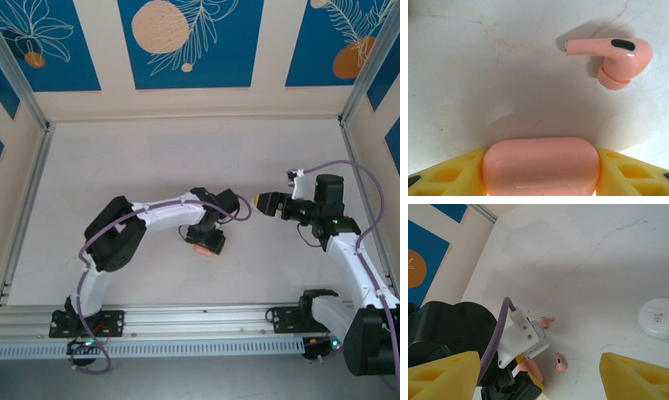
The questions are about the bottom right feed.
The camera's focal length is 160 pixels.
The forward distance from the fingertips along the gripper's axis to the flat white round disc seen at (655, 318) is 9.4 centimetres.
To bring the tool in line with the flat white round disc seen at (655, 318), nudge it right.
